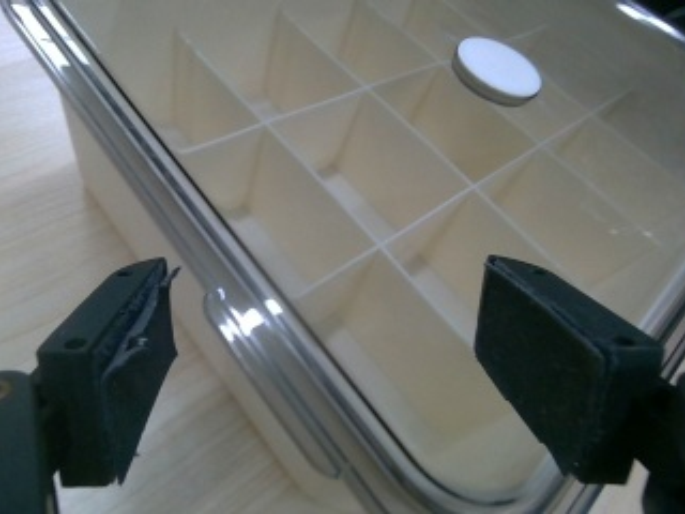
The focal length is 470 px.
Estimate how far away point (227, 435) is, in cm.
15.8
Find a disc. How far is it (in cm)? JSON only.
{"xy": [495, 69], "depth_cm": 17.8}
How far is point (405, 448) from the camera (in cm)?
8.9
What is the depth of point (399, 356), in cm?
16.8
